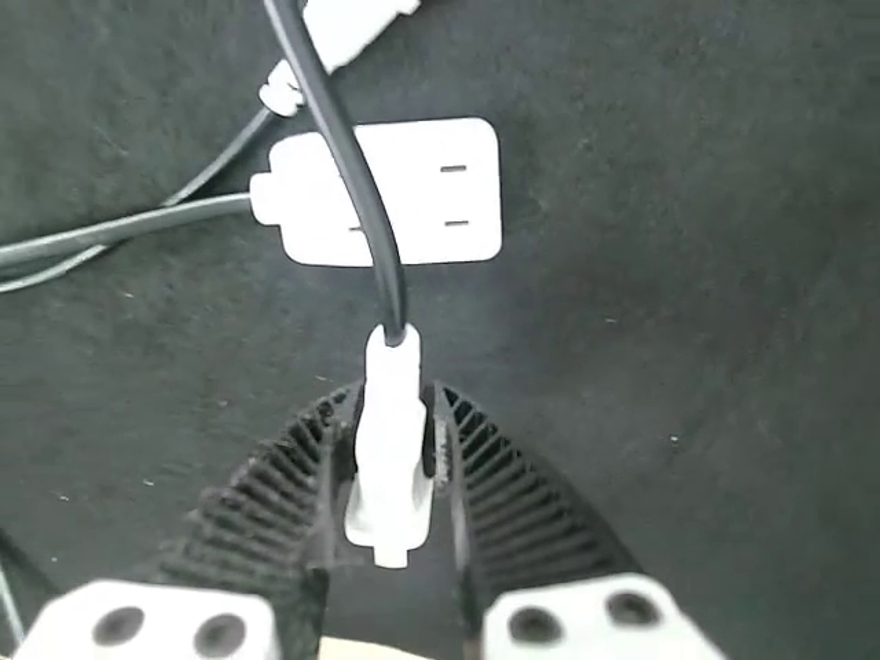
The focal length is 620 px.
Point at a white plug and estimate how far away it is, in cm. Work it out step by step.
Location: (388, 440)
Opposite edges: (355, 441), (422, 449)
Size in the image = sqrt((422 - 355)**2 + (449 - 441)**2) = 67 px
Physical size ~ 1.3 cm
Depth = focal length * physical size / size in the image = 620 * 1.3 / 67 = 12.0 cm
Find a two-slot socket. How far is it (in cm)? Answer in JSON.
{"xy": [413, 191], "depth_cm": 13.6}
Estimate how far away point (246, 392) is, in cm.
17.5
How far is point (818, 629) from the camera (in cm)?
20.1
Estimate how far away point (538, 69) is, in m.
0.146
